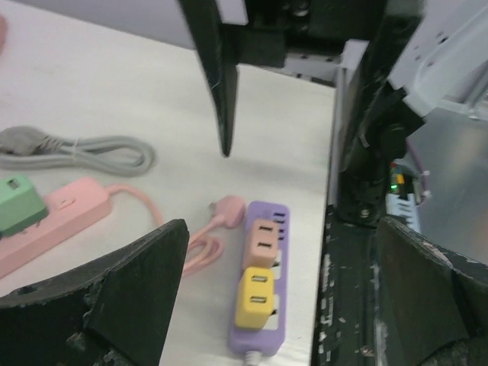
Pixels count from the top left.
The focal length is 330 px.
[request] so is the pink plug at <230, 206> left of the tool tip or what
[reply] yes
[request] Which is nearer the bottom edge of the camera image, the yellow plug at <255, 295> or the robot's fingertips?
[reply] the yellow plug at <255, 295>
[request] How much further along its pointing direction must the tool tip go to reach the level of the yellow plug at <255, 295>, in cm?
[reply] about 2 centimetres
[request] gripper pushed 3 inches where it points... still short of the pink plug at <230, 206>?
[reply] yes
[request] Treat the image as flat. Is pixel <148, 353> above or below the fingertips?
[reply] below
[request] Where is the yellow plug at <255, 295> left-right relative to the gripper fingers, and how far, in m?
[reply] left by 0.02 metres
